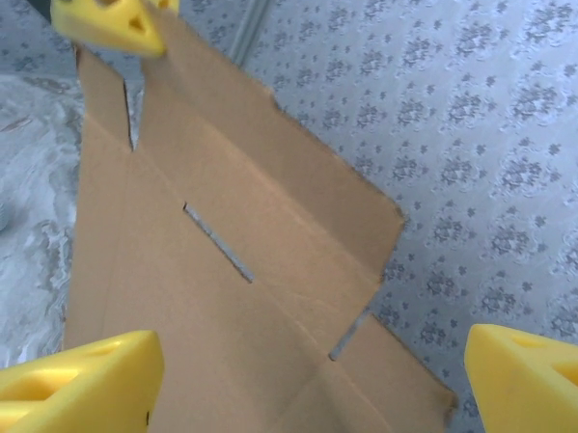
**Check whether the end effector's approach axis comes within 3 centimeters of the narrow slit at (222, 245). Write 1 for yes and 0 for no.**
0

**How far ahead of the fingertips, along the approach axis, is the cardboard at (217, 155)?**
About 9.1 centimeters

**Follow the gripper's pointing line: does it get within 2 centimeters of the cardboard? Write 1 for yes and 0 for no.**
0

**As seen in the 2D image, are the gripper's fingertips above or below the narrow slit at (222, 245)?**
Below

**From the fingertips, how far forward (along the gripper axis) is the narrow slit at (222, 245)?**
About 9.3 centimeters

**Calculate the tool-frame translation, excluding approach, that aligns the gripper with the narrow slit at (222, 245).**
4.5 centimeters left, 2.8 centimeters down

